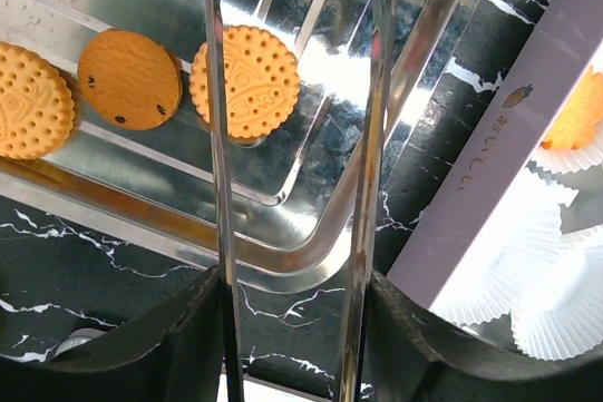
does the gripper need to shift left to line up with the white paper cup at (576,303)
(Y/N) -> N
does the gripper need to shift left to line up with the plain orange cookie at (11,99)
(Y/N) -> Y
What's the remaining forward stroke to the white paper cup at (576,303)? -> 4.6 centimetres
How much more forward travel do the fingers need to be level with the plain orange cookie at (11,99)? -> 7.5 centimetres
